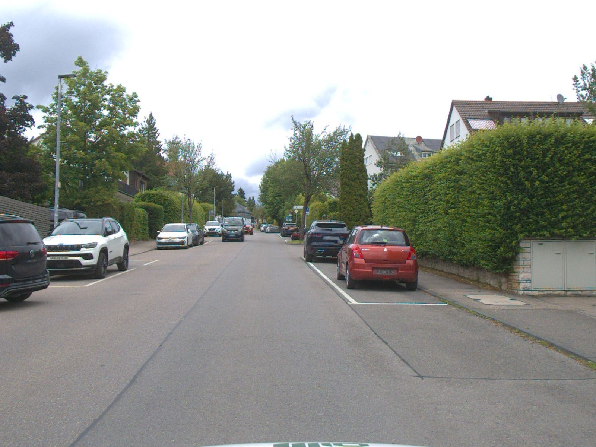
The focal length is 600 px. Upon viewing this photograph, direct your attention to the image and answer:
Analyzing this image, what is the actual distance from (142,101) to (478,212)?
1043 inches

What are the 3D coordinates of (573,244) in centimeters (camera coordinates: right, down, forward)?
(622, 45, 1367)

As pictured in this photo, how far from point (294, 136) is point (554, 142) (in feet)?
112

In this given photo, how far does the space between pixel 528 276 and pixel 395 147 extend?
31538mm

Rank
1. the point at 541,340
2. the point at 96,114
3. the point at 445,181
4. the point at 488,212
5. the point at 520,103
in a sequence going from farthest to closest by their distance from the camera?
1. the point at 520,103
2. the point at 96,114
3. the point at 445,181
4. the point at 488,212
5. the point at 541,340

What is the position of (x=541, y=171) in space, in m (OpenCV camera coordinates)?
(5.46, -1.11, 13.54)

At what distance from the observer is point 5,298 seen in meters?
10.2

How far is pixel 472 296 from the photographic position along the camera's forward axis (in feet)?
41.4

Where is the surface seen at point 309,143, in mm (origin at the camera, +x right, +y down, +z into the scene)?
(865, -5629, 44515)

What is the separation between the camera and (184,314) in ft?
32.9

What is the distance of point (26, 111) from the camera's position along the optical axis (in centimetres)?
3181

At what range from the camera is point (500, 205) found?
1366cm

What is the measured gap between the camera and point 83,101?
34.0 meters

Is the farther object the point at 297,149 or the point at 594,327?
the point at 297,149

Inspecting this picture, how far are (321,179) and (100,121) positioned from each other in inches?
672

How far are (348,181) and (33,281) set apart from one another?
33197 millimetres

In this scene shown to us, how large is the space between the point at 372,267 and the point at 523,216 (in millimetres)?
3536

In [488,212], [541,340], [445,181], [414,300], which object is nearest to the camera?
[541,340]

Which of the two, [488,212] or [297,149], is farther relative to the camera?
[297,149]

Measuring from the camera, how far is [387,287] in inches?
593

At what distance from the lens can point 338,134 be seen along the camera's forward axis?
4568 centimetres

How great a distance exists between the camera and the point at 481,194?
14.4 m
